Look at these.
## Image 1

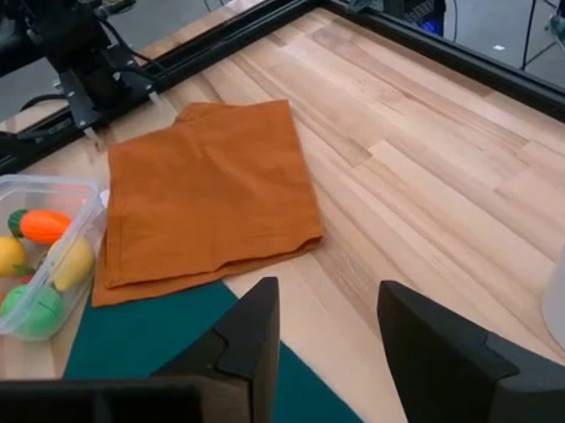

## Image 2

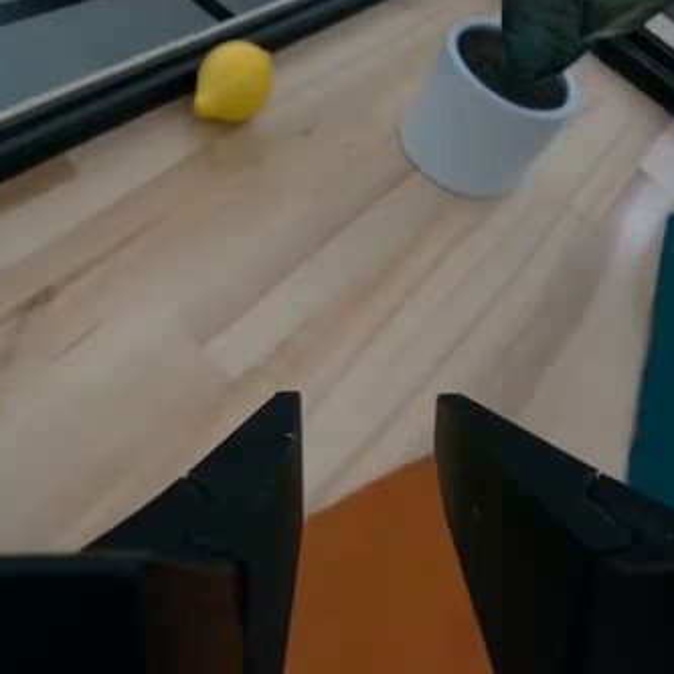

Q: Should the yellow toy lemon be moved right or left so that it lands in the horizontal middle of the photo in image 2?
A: right
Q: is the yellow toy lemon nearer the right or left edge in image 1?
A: left
